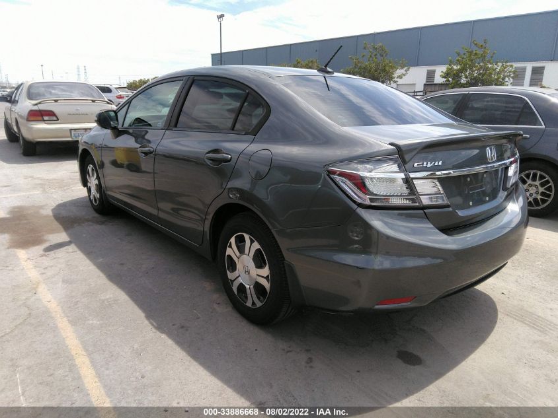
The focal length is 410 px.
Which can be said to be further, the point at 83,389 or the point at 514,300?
the point at 514,300

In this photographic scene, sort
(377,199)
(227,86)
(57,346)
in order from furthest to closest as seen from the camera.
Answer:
1. (227,86)
2. (57,346)
3. (377,199)

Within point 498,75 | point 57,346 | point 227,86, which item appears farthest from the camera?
point 498,75

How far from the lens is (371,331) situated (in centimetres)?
265

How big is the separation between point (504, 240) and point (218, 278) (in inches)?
83.7

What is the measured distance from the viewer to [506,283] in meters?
3.32

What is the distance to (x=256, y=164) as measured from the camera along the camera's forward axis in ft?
7.96

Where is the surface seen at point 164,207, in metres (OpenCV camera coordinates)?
(-0.95, -0.02, 3.37)

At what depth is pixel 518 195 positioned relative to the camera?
268 centimetres

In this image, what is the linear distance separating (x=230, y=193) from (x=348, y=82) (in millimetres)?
1348

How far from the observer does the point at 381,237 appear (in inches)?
75.9

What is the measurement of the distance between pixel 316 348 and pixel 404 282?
2.57 ft

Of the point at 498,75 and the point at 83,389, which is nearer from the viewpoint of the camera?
the point at 83,389

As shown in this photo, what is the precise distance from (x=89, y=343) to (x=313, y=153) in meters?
1.77

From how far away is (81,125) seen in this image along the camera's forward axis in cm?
850

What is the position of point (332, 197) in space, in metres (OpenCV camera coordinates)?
(0.27, -0.06, 2.02)

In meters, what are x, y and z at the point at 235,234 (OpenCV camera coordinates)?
(-0.28, 0.17, 2.65)

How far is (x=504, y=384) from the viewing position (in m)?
2.17

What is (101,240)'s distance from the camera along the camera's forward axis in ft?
13.7

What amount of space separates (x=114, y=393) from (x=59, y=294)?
131cm

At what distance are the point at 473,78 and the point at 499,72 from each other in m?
1.33

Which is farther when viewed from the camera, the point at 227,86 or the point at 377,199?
the point at 227,86

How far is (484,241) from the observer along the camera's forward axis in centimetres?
220
